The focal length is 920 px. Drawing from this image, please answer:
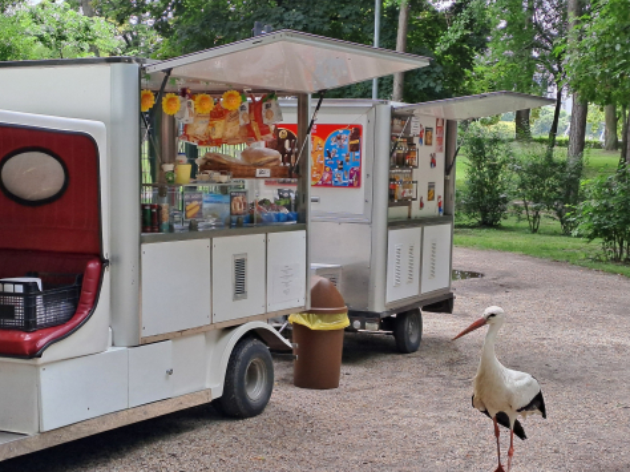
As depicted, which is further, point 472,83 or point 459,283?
point 472,83

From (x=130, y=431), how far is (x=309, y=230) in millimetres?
2226

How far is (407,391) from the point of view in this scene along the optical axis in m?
8.22

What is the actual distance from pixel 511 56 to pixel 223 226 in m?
21.8

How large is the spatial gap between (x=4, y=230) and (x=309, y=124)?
281 centimetres

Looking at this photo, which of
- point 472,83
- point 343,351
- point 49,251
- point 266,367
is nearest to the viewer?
point 49,251

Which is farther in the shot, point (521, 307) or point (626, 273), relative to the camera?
point (626, 273)

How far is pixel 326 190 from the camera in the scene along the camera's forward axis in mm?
9592

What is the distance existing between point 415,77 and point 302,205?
55.6ft

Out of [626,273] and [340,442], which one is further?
[626,273]

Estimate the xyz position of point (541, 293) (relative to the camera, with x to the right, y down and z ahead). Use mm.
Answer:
(3522, 889, 14449)

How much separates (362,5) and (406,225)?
15.9 meters

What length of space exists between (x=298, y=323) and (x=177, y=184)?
212 centimetres

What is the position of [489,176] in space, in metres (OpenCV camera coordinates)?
(4.62, -1.58, 24.56)

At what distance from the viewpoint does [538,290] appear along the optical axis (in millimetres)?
14715

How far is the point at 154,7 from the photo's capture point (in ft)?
90.0

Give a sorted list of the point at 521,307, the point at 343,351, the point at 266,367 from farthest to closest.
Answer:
the point at 521,307
the point at 343,351
the point at 266,367

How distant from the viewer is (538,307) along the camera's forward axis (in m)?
13.1

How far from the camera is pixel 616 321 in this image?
12240 mm

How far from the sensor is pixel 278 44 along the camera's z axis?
19.5 feet

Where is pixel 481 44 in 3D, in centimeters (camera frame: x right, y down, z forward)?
(478, -549, 2660)

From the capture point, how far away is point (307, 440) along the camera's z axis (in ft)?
21.3

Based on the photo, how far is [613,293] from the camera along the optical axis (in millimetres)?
14612
